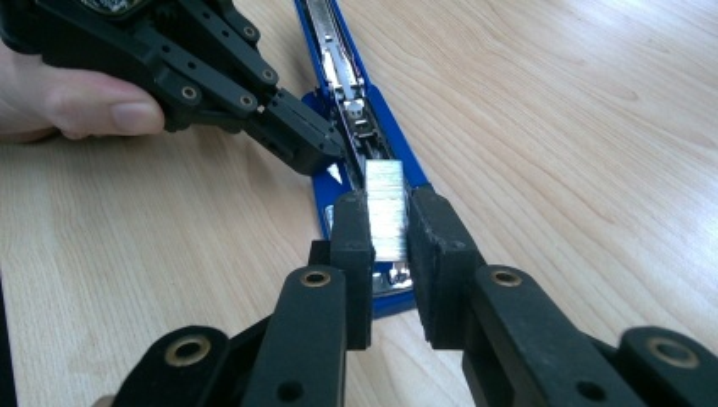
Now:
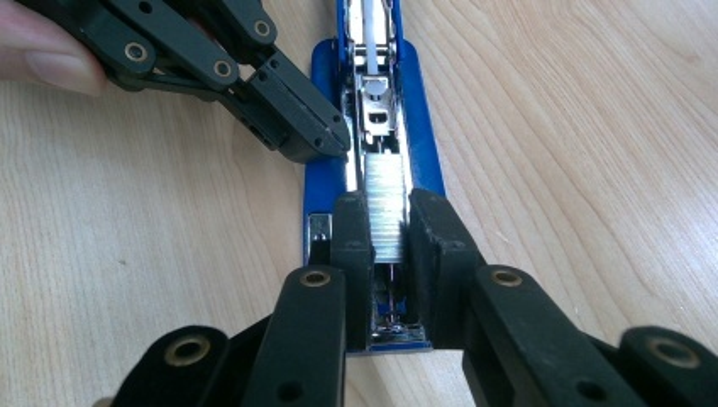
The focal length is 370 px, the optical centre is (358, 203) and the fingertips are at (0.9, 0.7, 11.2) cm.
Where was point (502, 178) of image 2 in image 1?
[482, 176]
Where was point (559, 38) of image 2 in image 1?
[481, 65]
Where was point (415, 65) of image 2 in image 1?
[380, 98]
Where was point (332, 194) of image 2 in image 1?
[336, 196]
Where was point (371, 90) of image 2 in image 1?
[352, 108]
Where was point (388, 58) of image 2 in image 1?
[359, 89]
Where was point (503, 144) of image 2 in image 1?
[464, 143]
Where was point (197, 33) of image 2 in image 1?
[226, 79]
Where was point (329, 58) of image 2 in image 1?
[314, 104]
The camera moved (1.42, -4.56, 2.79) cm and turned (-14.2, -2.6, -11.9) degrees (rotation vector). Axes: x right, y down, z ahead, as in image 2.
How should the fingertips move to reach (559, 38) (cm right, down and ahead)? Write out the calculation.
In image 1: (481, 65)
Lens distortion: small
With the camera's turn undone = (481, 65) rotated by (14.2, 2.6, 11.9) degrees = (558, -19)
Shift in y = -19 − 38 = -57 px
Pixels from centre = -19 − 203 = -222 px
Depth = (focal length × move down − pixels from centre × move ahead) / shift = (370 × (-4.56) − (-222) × 2.79) / (-57) = (-1687.2 − (-619.38)) / (-57) = -1067.82 / (-57) = 18.7 cm
Right of the camera ≈ 10.3 cm
Down from the camera ≈ -8.5 cm
From the fingertips = (right, down, depth) − fingertips = (10.3, -8.5, 18.7) − (0.9, 0.7, 11.2) = (9.4, -9.2, 7.5) cm
Between the fingers? no
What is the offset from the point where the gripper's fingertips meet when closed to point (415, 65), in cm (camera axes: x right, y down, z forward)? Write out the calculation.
In image 1: (380, 98)
Lens distortion: small
With the camera's turn undone = (380, 98) rotated by (14.2, 2.6, 11.9) degrees = (434, -1)
Shift in y = -1 − 65 = -66 px
Pixels from centre = -1 − 203 = -204 px
Depth = (focal length × move down − pixels from centre × move ahead) / shift = (370 × (-4.56) − (-204) × 2.79) / (-66) = (-1687.2 − (-569.16)) / (-66) = -1118.04 / (-66) = 16.9 cm
Right of the camera = (x − centre x) × depth / focal length = (415 − 358) × 16.9 / 370 = 2.6 cm
Down from the camera = (y − centre y) × depth / focal length = (65 − 203) × 16.9 / 370 = -6.3 cm
From the fingertips = (right, down, depth) − fingertips = (2.6, -6.3, 16.9) − (0.9, 0.7, 11.2) = (1.7, -7.0, 5.7) cm
Between the fingers? no
